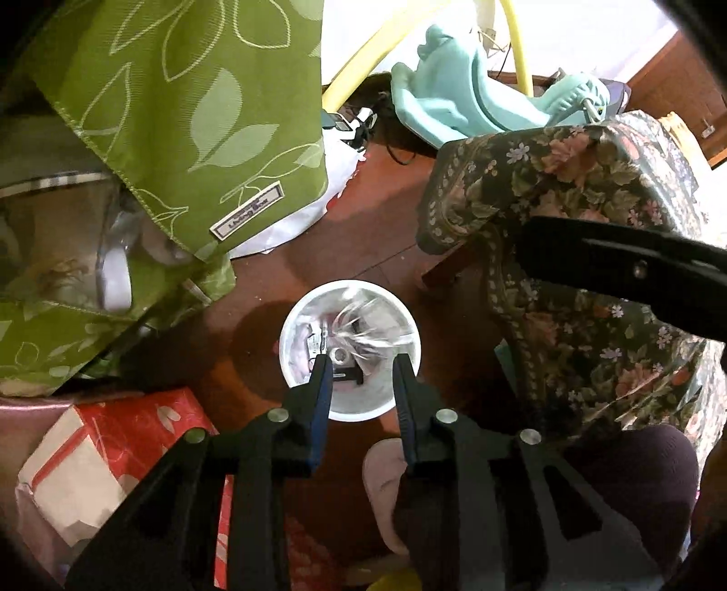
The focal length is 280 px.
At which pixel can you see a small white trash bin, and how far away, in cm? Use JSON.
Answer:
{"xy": [364, 409], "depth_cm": 35.2}

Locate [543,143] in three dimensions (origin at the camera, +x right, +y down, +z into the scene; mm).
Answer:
(164, -136, 189)

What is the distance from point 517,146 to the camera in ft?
0.705

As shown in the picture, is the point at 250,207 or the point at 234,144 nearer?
the point at 234,144

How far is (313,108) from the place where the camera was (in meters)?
0.143

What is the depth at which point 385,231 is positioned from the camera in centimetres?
61.2

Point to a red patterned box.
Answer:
(105, 455)

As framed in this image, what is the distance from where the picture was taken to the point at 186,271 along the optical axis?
208 millimetres

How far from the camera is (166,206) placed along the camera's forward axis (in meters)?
0.123

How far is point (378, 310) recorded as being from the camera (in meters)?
0.413

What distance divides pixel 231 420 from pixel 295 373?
0.249 meters

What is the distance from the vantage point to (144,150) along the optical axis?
0.085m

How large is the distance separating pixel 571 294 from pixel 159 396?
579 mm

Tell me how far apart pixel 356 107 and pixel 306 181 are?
2.061 ft

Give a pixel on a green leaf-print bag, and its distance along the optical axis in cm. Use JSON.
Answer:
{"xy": [182, 114], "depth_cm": 8.3}

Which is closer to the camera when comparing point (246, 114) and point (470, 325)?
point (246, 114)

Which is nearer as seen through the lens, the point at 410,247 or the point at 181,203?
the point at 181,203

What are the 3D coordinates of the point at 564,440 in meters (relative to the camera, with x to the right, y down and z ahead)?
(0.308, 0.227, 0.300)

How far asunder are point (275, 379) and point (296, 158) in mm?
442

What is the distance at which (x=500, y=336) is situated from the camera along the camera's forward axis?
60.3 cm

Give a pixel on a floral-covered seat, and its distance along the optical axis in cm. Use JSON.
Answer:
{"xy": [583, 337], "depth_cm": 24.7}
